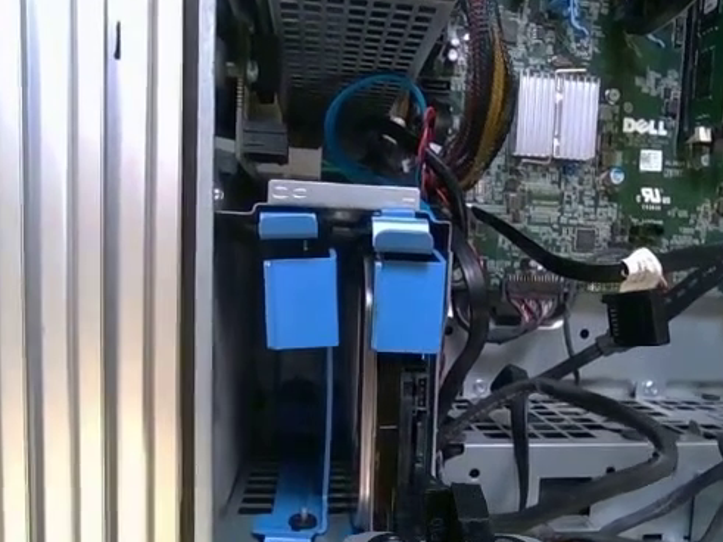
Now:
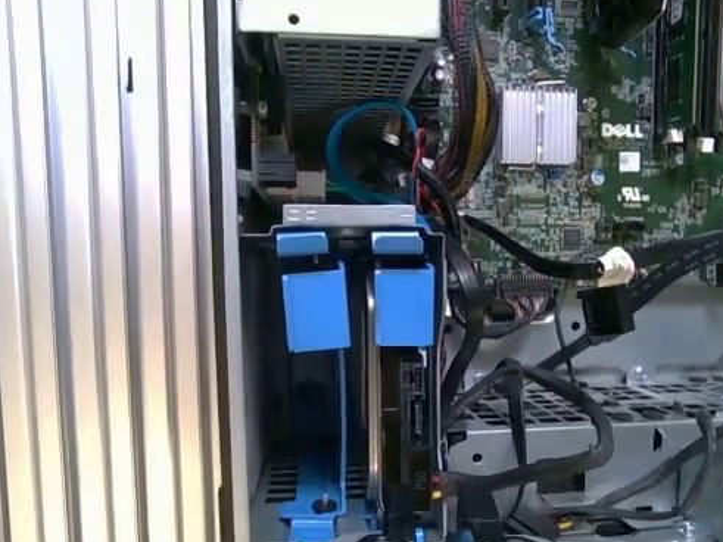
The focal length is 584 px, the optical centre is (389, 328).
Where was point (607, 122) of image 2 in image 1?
[629, 117]
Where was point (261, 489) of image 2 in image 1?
[235, 498]
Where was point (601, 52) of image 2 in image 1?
[626, 40]
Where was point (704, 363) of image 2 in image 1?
[719, 379]
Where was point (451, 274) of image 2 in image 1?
[456, 271]
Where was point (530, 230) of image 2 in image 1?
[542, 229]
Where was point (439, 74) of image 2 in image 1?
[452, 54]
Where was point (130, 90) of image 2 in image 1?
[117, 56]
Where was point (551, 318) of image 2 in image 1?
[559, 324]
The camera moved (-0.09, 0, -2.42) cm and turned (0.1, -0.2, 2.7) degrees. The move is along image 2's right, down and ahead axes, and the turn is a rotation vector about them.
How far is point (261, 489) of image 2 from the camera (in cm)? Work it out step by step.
In image 1: (235, 498)
Lens distortion: small
Corrected for the turn = (235, 498) rotated by (-0.1, 0.2, -2.7) degrees = (245, 506)
Disparity in y = 506 - 489 = 17 px
Pixels from centre = 506 - 328 = 178 px
Depth = (focal length * move down - pixels from centre * move ahead) / disparity = (584 * 0 - 178 * (-2.42)) / 17 = (0 - (-430.76)) / 17 = 430.76 / 17 = 25.3 cm
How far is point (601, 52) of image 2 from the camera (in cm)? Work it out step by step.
In image 1: (626, 40)
Lens distortion: small
Corrected for the turn = (626, 40) rotated by (-0.1, 0.2, -2.7) degrees = (614, 30)
Disparity in y = 30 - 52 = -22 px
Pixels from centre = 30 - 328 = -298 px
Depth = (focal length * move down - pixels from centre * move ahead) / disparity = (584 * 0 - (-298) * (-2.42)) / (-22) = (0 - 721.16) / (-22) = -721.16 / (-22) = 32.8 cm
